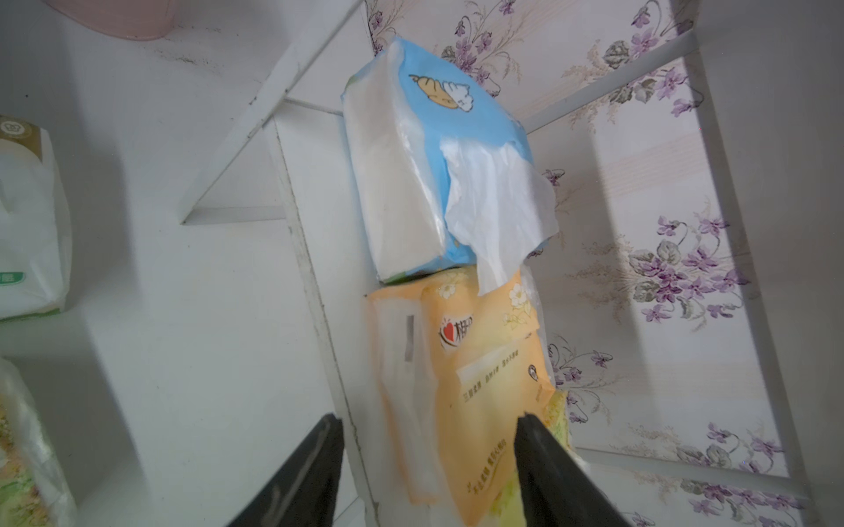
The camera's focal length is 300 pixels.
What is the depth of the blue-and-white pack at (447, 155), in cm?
14.2
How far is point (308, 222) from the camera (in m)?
0.135
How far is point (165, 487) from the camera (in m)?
0.197
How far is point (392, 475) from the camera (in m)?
0.144
